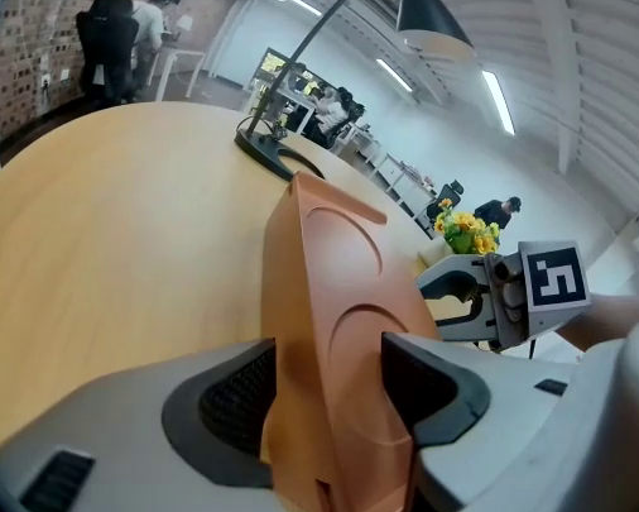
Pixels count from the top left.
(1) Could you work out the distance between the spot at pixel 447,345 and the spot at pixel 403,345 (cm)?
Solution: Around 2.3 centimeters
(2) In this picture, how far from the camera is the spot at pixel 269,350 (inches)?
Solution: Around 4.0 inches
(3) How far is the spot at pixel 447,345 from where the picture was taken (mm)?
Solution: Around 83 millimeters
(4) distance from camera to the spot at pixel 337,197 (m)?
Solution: Around 0.198 meters
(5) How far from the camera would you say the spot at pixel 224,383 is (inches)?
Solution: Around 2.5 inches
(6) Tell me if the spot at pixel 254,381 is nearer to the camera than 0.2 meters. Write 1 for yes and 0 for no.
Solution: 1
